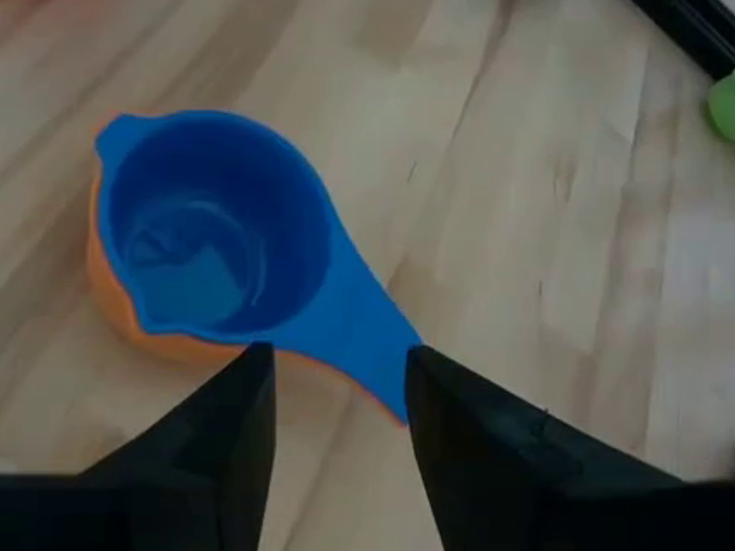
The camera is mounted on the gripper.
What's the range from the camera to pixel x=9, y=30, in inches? 8.4 inches.
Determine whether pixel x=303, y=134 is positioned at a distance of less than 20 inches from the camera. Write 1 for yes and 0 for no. 1
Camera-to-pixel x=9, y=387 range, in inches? 6.9 inches.
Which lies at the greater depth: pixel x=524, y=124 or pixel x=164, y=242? Pixel x=524, y=124.
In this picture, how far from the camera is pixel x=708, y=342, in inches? 16.1 inches.
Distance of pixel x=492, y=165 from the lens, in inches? 13.7 inches.
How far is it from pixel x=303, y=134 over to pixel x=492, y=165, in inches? 5.0 inches.
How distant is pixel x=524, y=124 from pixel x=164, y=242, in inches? 10.3 inches.
